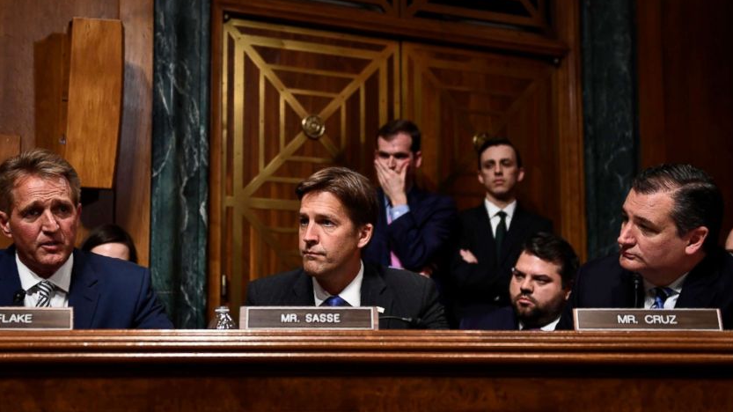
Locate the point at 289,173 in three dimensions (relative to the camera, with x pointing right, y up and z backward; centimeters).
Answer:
(-37, 16, -491)

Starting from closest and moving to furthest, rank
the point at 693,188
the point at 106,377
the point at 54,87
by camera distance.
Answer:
the point at 106,377 < the point at 693,188 < the point at 54,87

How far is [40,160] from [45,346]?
1315 millimetres

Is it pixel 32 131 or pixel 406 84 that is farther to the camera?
pixel 406 84

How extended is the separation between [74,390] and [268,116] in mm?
3360

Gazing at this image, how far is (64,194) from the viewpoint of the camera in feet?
9.11

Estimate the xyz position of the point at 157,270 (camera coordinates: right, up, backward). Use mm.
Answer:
(-910, -282, -4432)

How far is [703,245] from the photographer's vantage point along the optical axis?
2.83 metres

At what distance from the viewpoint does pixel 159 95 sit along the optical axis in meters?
4.51

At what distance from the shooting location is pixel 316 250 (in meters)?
2.96

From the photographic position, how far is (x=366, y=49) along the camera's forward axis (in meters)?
5.18

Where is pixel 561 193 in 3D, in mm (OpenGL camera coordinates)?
(1040, 68, -5442)

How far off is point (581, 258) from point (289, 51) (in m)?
1.85

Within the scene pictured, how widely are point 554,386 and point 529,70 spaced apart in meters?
4.02

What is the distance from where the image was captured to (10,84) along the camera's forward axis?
14.2 ft

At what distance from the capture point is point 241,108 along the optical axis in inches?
190

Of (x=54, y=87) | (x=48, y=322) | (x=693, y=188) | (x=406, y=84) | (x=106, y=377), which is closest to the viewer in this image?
(x=106, y=377)

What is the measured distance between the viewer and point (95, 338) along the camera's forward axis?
1632mm

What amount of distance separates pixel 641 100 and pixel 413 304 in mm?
2922

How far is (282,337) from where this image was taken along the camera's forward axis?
1668 millimetres

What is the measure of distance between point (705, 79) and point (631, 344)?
432 cm

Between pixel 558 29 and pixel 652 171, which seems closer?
pixel 652 171

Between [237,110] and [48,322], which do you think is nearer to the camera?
[48,322]
